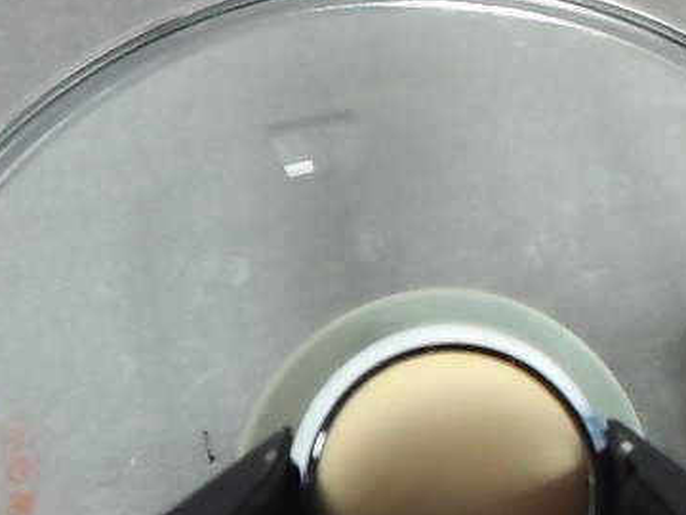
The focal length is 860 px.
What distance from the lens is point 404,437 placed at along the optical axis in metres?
0.112

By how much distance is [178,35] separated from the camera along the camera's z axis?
186 mm

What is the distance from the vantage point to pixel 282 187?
46.4 cm

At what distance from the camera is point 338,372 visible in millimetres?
118

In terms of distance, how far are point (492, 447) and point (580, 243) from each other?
0.348m

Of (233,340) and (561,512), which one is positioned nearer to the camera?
(561,512)

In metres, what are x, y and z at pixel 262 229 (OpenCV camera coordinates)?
(-0.042, -0.014, 0.459)

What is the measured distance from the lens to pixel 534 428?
110 mm

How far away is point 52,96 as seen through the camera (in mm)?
184

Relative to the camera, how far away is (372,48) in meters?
0.474

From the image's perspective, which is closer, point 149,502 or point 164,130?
point 149,502

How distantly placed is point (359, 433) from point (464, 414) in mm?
14

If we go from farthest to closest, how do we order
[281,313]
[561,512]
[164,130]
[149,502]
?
[164,130] > [281,313] > [149,502] > [561,512]

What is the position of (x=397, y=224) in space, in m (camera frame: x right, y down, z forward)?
(0.028, -0.018, 0.455)

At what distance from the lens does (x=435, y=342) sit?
11.5cm

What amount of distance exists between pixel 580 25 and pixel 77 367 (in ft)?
1.097

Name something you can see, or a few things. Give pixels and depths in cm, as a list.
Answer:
- lid [401, 184]: 46.0 cm
